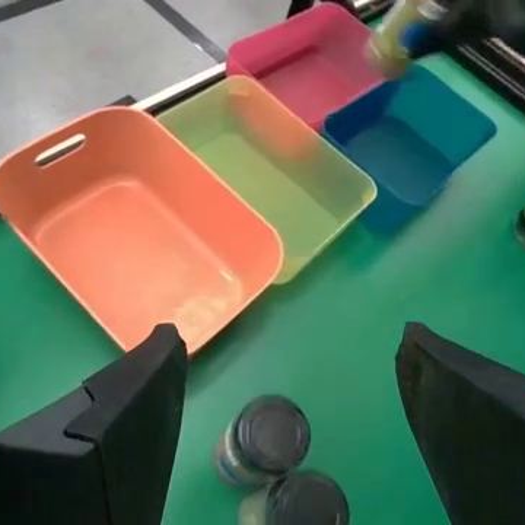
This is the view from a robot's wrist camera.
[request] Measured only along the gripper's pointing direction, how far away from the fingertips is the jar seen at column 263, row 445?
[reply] 12.2 centimetres
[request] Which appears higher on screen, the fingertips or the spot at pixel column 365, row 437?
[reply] the fingertips
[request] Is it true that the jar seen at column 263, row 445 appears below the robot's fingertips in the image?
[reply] yes
